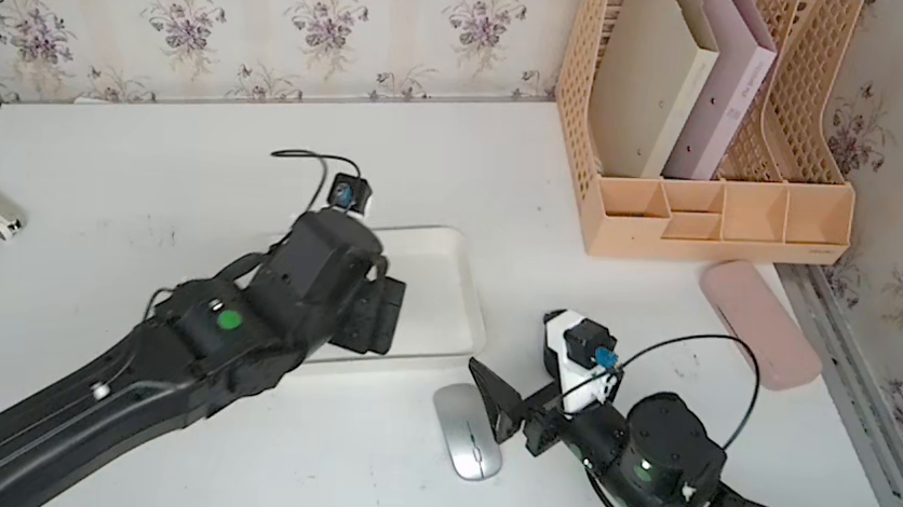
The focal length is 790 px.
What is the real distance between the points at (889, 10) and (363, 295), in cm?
79.0
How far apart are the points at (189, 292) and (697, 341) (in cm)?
40.8
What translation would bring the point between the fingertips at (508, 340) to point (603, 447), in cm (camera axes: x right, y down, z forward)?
6.1, 7.1, -10.4
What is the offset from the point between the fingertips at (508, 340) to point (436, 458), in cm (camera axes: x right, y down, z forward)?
-6.2, 14.9, 8.4
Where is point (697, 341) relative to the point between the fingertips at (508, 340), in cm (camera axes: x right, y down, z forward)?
12.1, -3.1, -15.3
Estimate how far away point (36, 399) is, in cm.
47.1
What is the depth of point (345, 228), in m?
0.584
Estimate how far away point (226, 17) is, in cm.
116.3
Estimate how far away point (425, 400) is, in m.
0.922
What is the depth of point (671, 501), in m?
0.628
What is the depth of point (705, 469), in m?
0.573
